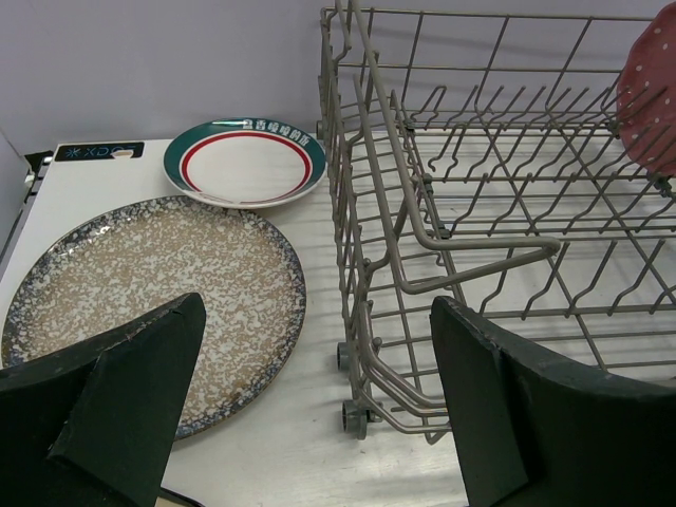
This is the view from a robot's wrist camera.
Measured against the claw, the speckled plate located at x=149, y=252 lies left.
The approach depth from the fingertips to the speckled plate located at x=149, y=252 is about 7.9 in.
